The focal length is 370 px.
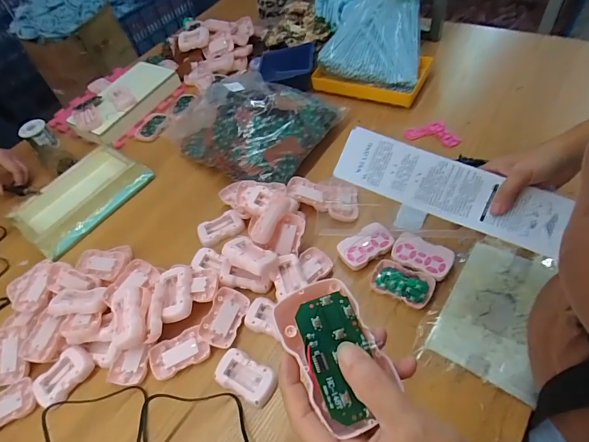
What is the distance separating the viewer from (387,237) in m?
0.610

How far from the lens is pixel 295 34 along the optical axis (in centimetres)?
96.3

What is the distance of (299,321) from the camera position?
0.768 feet

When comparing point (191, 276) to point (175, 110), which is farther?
point (175, 110)

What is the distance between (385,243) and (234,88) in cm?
44.1

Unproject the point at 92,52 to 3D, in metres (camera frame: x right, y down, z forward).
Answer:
(-0.941, -0.781, 1.716)

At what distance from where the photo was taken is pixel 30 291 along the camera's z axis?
627mm

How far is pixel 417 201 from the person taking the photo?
47.9 cm

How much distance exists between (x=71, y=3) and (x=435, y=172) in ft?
5.872

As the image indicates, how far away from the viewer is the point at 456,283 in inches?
22.06

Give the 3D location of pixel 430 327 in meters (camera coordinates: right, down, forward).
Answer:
(0.194, 0.152, 0.531)

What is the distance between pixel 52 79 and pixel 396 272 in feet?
6.223

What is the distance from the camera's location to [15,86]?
1.960 metres

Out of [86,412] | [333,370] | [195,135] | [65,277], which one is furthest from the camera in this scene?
[195,135]

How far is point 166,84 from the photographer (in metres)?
0.956

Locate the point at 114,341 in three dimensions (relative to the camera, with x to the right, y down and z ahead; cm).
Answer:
(-26.2, 17.6, 53.1)

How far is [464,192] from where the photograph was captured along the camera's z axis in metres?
0.468

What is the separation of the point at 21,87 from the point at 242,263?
2149mm

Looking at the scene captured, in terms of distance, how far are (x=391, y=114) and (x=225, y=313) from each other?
55.9 cm

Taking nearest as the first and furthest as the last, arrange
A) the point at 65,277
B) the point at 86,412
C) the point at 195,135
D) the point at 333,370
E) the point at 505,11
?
1. the point at 333,370
2. the point at 86,412
3. the point at 65,277
4. the point at 195,135
5. the point at 505,11

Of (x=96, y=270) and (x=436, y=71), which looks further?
(x=436, y=71)

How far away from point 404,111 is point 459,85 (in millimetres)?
159

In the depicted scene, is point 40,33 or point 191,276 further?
point 40,33
